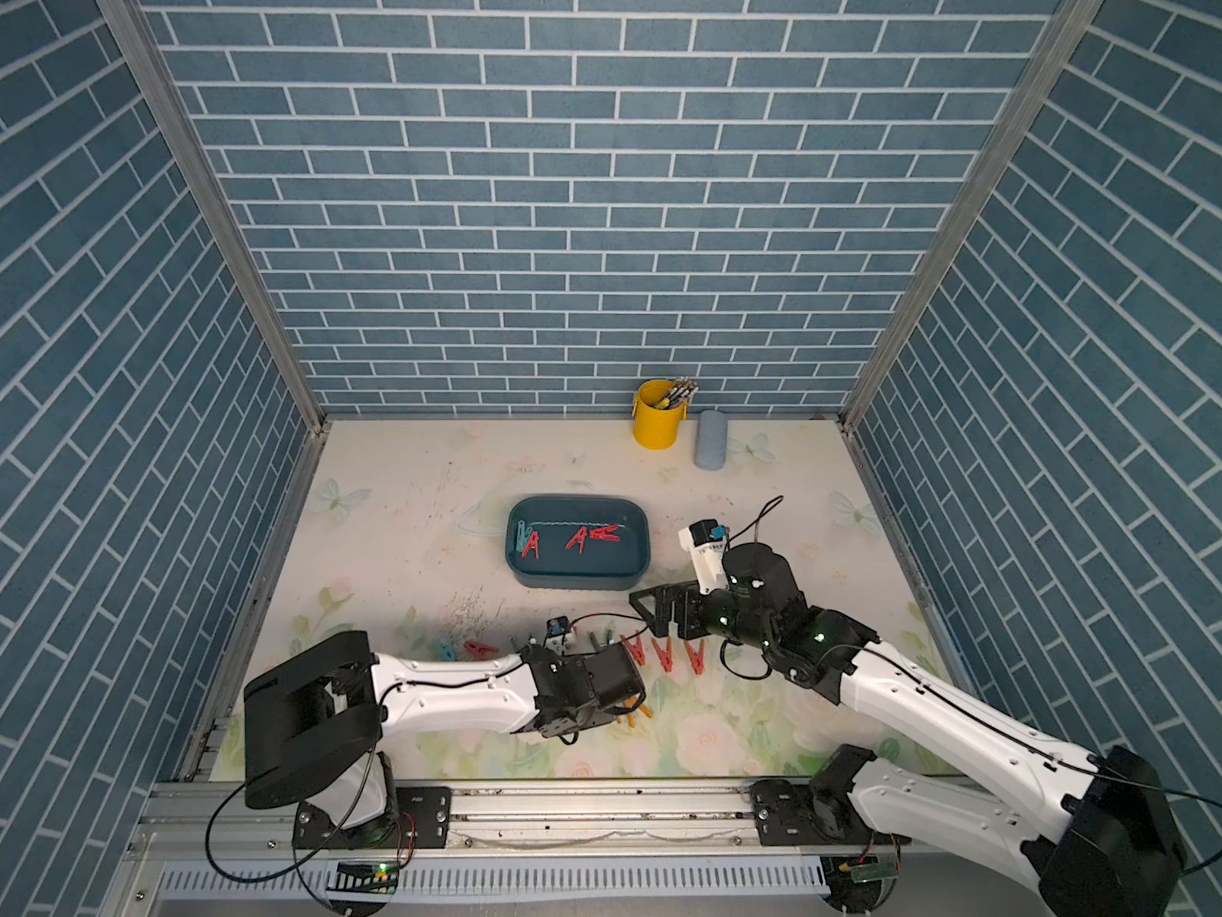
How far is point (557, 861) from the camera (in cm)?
72.6
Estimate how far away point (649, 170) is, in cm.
87.1
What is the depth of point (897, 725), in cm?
52.4
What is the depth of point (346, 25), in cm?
73.1
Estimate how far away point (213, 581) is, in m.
0.913
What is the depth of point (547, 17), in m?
0.722
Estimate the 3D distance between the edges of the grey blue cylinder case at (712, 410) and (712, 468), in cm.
14.7
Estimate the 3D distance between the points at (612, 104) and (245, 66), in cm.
50.3
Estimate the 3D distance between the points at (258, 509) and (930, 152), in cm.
127.2
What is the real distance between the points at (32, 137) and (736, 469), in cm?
112.8
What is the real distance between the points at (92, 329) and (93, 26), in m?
0.369
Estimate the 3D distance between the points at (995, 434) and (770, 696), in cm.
52.9
